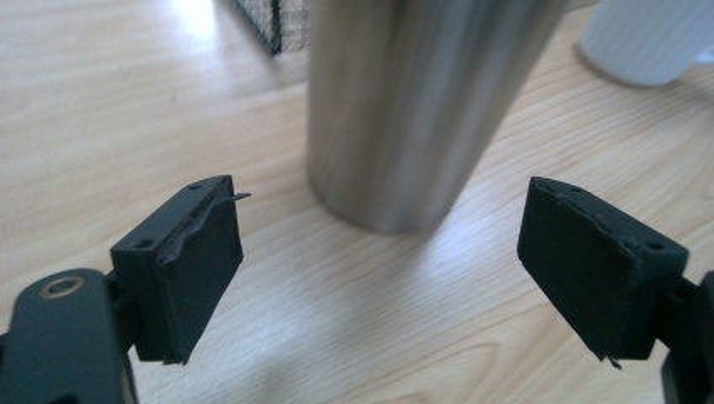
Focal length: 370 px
Input: Give me the depth of the point at (248, 344). Tell me briefly.
Output: It's 14.9 cm away.
Input: in the picture how much farther away the point at (686, 46) is than the point at (83, 132)
Tell me briefly.
Output: Estimated 5.4 cm.
Input: Measure the straight-line distance from the point at (354, 376) to the point at (83, 132). Tell me briefly.
Output: It's about 19.5 cm.
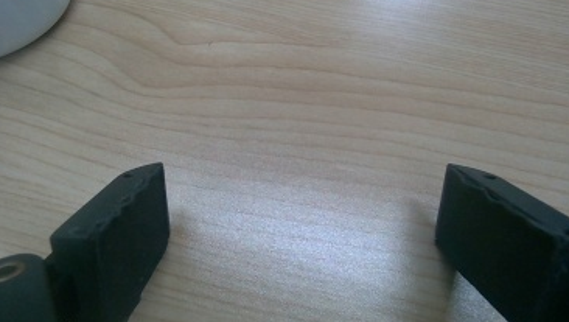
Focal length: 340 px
Input: Give me the depth of the point at (501, 311). Tell me briefly.
Output: It's 7.1 cm away.
Input: Measure the straight-line distance from the point at (501, 311) to the point at (117, 50). Tell me briefly.
Output: It's about 15.3 cm.
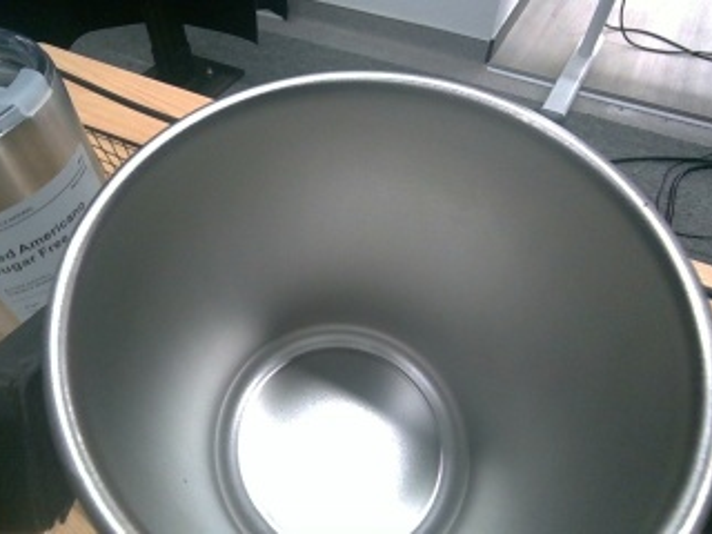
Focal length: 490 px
Input: Give me the depth of the point at (94, 139). Tell me briefly.
Output: It's 39.2 cm away.
Input: Measure the straight-line distance from the point at (403, 477) to the point at (541, 61). Tell me briefly.
Output: It's about 178.0 cm.
